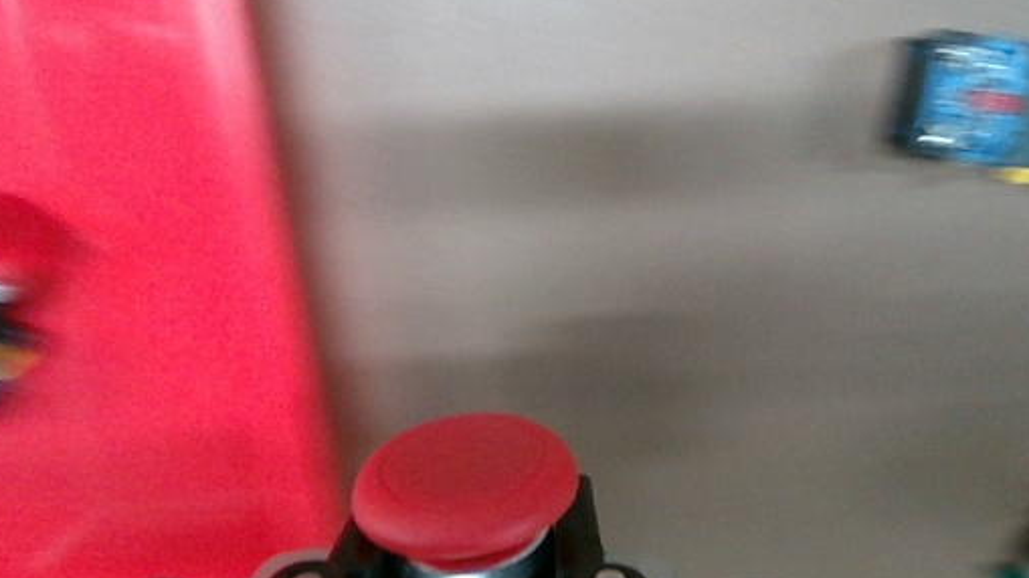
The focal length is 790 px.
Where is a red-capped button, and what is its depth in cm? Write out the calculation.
Position in the image: (459, 492)
Edge pixels: (354, 493), (575, 493)
Apparent size = 575 - 354 = 221 px
Physical size ~ 3.8 cm
Distance from the camera = focal length * physical size / apparent size = 790 * 3.8 / 221 = 13.6 cm
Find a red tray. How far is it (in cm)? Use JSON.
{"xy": [63, 51], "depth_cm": 23.9}
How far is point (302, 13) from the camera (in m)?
0.236
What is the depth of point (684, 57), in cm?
23.7
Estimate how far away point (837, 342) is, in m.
0.257
